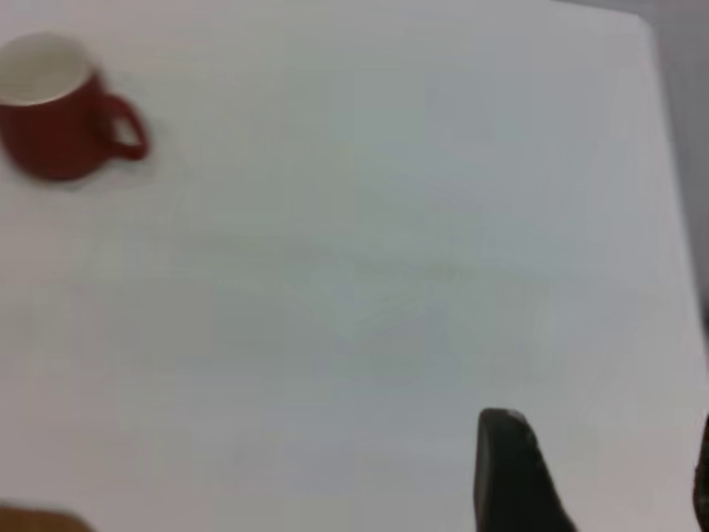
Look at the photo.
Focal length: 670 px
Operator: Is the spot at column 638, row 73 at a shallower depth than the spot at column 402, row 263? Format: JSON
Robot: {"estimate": false}
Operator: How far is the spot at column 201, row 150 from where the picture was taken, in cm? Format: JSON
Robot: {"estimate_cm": 58.2}
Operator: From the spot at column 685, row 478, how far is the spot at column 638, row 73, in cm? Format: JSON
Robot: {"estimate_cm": 39.8}
